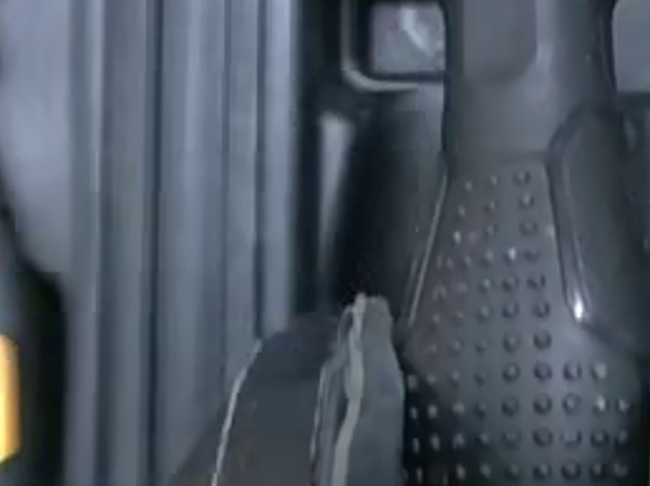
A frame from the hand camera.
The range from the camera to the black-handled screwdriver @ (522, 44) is 91 millimeters.
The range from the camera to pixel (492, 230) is 85 millimeters.
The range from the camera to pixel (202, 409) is 117 millimeters.
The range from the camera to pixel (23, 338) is 124 millimeters.
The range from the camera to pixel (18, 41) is 128 millimeters.
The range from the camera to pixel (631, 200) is 85 millimeters.
